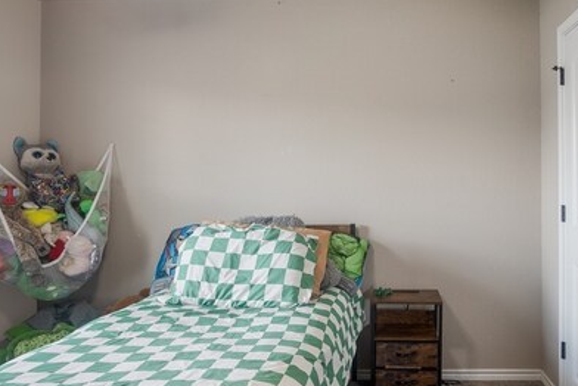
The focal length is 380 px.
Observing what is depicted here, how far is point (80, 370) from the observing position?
1366 millimetres

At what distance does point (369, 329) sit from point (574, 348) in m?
1.20

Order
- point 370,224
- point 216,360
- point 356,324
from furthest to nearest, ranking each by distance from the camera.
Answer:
point 370,224 > point 356,324 > point 216,360

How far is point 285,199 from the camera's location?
8.80 ft

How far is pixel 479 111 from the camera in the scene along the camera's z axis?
247 centimetres

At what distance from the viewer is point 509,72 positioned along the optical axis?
7.96 feet

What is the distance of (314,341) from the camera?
5.14 ft

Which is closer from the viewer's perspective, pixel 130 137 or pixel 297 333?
pixel 297 333

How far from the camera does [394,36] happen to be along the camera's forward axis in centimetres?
255

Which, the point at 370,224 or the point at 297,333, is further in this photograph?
the point at 370,224

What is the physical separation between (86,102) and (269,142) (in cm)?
135

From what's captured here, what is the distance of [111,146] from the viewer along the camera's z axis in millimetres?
2841

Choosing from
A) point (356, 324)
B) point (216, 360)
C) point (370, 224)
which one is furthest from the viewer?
point (370, 224)

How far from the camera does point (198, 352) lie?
1.45 metres

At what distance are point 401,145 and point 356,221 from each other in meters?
0.62

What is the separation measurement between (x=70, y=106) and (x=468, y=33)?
2.85m

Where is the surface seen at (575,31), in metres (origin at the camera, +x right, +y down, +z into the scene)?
(1.58, -0.89, 1.91)

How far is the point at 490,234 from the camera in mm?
2472

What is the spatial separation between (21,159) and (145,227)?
89 cm

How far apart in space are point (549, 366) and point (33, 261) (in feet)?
10.6

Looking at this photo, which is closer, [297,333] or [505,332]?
[297,333]

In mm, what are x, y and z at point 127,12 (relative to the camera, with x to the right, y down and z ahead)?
(-1125, -1292, 2832)

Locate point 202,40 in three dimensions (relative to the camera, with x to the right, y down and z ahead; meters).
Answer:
(-0.59, -1.08, 2.76)
